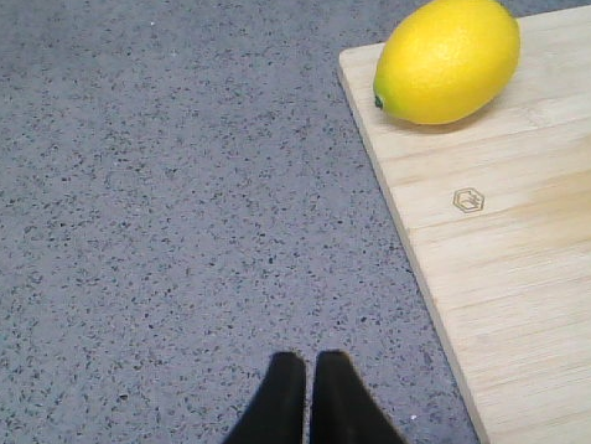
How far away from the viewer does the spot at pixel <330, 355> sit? approx. 10.3 cm
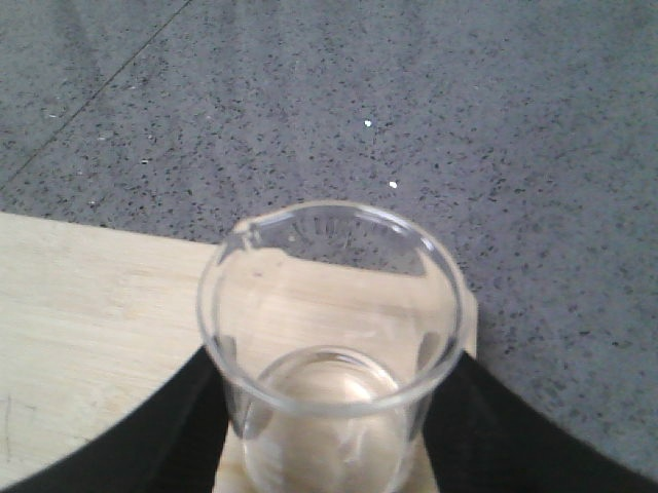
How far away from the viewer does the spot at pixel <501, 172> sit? approx. 23.3 cm
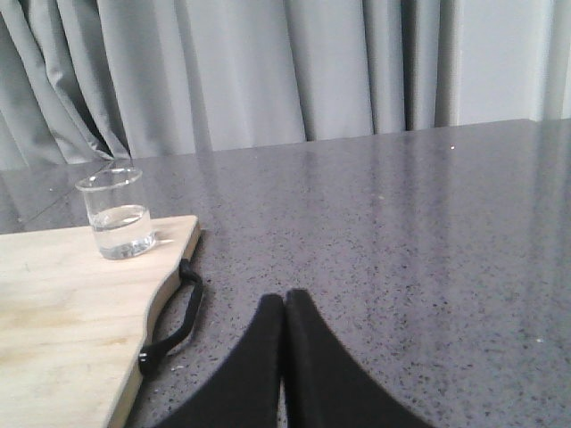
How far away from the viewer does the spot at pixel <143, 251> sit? approx. 34.8 cm
